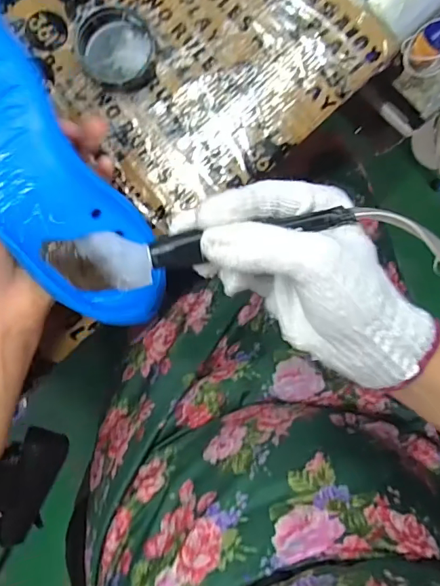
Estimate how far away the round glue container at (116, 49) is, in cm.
37.4
